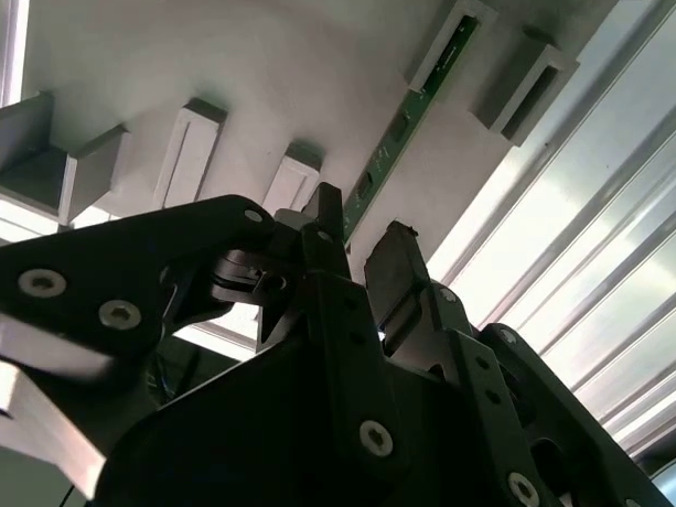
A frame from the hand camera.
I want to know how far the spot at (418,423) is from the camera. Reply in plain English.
Close to 0.081 metres.
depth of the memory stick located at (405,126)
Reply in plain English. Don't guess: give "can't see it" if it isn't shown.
Roughly 0.178 metres from the viewpoint.
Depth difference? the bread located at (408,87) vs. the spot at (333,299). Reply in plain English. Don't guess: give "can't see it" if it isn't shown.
can't see it
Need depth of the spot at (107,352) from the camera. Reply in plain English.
The camera is 0.062 metres from the spot at (107,352).
